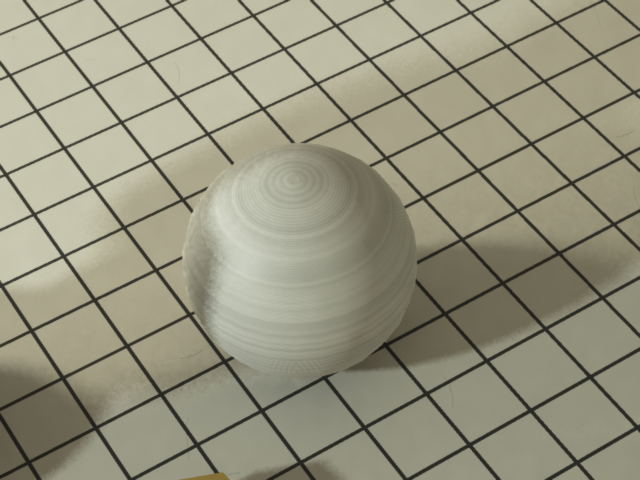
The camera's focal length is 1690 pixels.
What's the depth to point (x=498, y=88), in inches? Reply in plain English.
In camera coordinates, point (x=498, y=88) has a depth of 22.5 inches.

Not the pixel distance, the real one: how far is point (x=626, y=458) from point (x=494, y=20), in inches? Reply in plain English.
The segment joining point (x=626, y=458) and point (x=494, y=20) has a length of 7.4 inches.

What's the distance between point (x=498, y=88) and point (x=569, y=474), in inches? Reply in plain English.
Point (x=498, y=88) and point (x=569, y=474) sit about 6.1 inches from each other.

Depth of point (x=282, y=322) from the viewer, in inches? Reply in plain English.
The distance between the camera and point (x=282, y=322) comes out to 17.8 inches.

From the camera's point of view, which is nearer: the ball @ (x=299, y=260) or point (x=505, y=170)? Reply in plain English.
For the ball @ (x=299, y=260) versus point (x=505, y=170), closer to the camera is the ball @ (x=299, y=260).

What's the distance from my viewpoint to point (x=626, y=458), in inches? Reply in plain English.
The distance between the lens and point (x=626, y=458) is 18.6 inches.

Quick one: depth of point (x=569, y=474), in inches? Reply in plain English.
Along the camera's viewing axis, point (x=569, y=474) is 18.5 inches out.

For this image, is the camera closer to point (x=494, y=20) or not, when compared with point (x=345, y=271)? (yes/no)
No.

